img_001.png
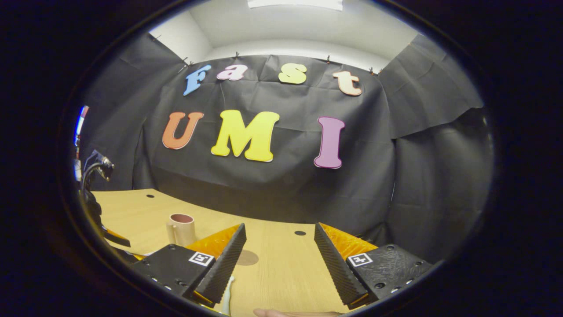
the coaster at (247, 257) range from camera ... 334 mm
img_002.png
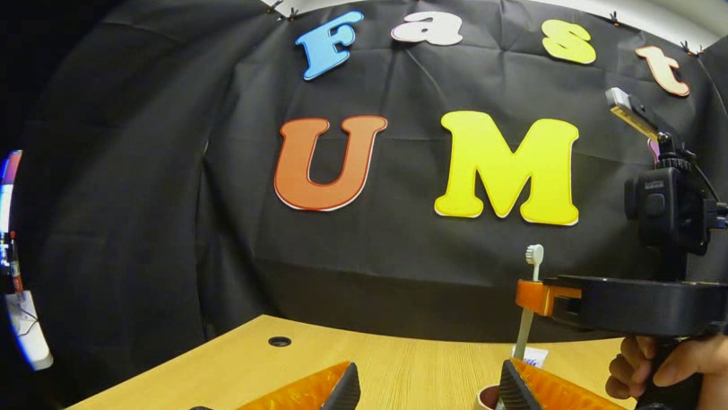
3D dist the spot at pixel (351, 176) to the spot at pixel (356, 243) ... 177 mm
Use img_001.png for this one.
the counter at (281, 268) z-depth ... 300 mm
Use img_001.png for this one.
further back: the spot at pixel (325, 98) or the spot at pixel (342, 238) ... the spot at pixel (325, 98)
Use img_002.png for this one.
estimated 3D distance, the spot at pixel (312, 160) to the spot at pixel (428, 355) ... 564 mm
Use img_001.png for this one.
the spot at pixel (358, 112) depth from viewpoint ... 705 mm
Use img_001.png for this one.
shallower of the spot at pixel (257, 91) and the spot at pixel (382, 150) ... the spot at pixel (382, 150)
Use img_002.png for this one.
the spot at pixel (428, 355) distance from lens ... 482 mm
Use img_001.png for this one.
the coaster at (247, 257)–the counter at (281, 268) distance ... 112 mm
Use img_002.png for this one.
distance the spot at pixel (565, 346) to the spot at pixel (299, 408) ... 659 mm
